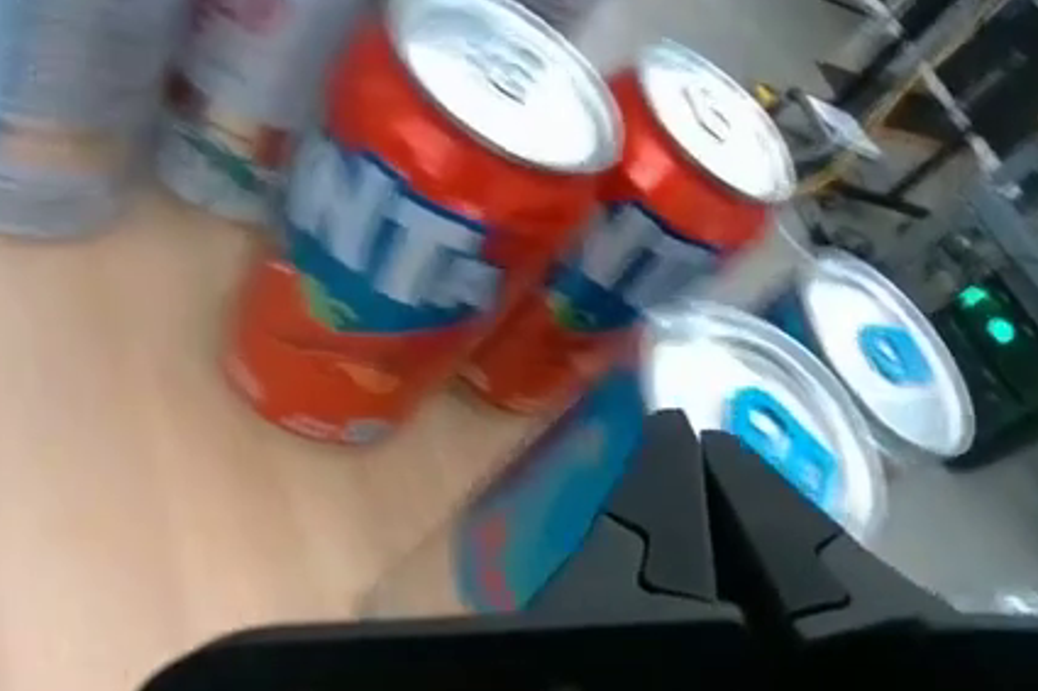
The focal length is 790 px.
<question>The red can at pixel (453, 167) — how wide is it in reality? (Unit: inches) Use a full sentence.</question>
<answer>In reality, the red can at pixel (453, 167) is 2.3 in wide.</answer>
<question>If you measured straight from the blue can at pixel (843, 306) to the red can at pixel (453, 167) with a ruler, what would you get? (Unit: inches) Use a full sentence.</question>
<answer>A straight line from the blue can at pixel (843, 306) to the red can at pixel (453, 167) would be 3.5 in long.</answer>
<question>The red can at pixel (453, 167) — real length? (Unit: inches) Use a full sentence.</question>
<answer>The estimate for the length of the red can at pixel (453, 167) is 4.9 in.</answer>
